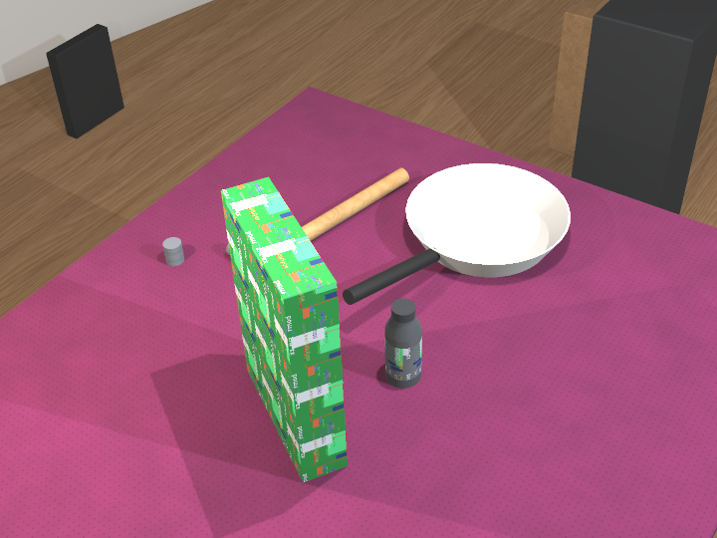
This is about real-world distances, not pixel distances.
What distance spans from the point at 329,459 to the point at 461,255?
0.42m

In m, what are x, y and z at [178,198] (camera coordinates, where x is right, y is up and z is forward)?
(-0.287, 0.112, 1.598)

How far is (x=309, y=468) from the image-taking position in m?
1.17

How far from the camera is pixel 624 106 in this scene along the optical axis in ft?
8.35

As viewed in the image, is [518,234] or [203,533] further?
[518,234]

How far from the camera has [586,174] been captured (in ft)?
8.98

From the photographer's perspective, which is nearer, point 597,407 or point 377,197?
point 597,407

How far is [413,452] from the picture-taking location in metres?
1.21

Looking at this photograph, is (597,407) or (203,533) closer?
(203,533)

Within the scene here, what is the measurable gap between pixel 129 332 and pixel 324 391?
39.7 centimetres

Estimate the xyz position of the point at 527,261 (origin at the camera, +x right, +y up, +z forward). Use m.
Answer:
(0.235, 0.010, 1.403)

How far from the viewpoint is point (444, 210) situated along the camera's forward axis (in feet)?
5.08

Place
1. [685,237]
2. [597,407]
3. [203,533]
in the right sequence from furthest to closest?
[685,237], [597,407], [203,533]

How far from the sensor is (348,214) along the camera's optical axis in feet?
5.03

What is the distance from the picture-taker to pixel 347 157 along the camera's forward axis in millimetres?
1669

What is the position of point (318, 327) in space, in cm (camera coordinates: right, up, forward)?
(-4.1, -6.0, 102.8)

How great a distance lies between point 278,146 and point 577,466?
0.78 meters

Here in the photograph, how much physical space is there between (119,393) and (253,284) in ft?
1.00

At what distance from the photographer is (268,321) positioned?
1085 millimetres

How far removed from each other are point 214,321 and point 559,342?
468 mm

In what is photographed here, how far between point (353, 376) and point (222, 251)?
0.32m

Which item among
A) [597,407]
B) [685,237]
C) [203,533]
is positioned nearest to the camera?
[203,533]

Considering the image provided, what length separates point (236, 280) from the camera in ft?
3.92
